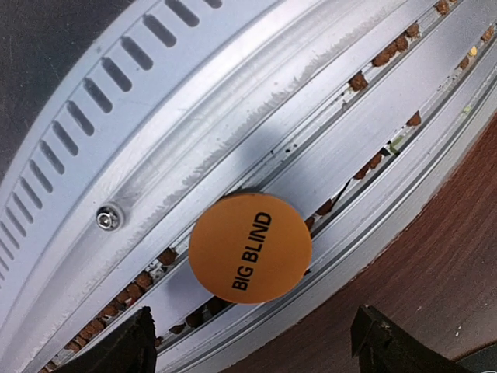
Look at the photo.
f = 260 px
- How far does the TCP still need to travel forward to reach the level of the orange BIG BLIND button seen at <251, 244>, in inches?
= 0.7
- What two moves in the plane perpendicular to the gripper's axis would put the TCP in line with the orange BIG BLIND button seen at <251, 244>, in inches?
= left 0.1, up 1.1
